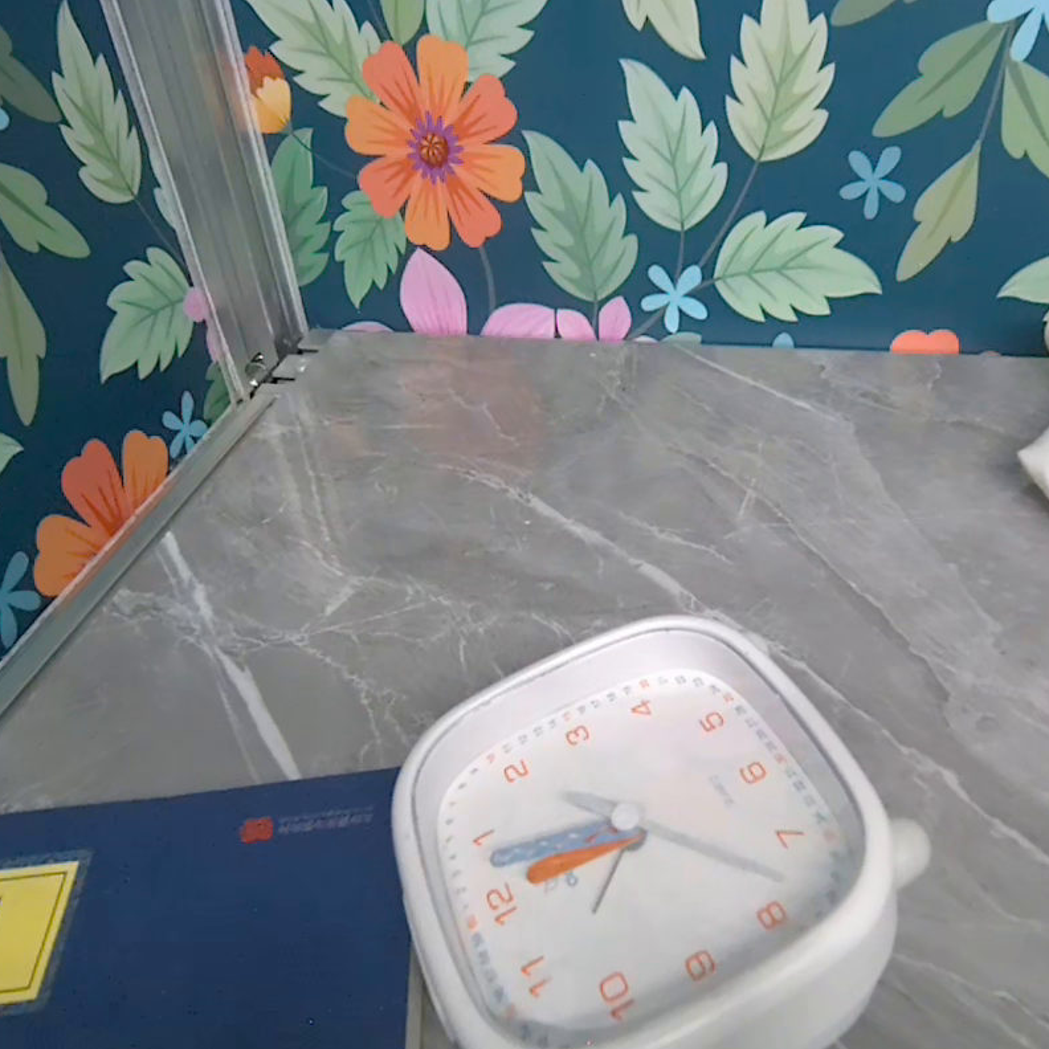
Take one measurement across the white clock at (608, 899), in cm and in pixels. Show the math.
Physical size ≈ 8.8 cm
Endpoints: (433, 1000), (854, 759)
Size in pixels = √((854 - 433)² + (1000 - 759)²) = 485 px
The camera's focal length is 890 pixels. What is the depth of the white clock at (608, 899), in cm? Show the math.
Depth = focal length × physical size / size in pixels = 890 × 8.8 / 485 = 16.1 cm
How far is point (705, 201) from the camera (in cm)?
41.9
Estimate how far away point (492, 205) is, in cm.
43.8
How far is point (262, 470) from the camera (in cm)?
35.6
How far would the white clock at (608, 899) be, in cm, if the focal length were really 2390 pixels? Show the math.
Depth = focal length × physical size / size in pixels = 2390 × 8.8 / 485 = 43.4 cm
